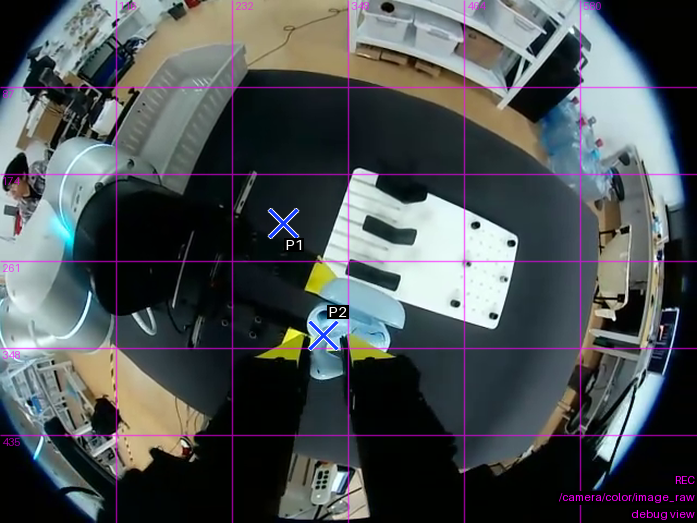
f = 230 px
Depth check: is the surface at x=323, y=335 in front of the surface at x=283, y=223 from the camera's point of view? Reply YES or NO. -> YES
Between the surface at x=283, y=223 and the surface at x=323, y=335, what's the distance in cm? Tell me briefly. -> Somewhere around 22.3 centimeters.
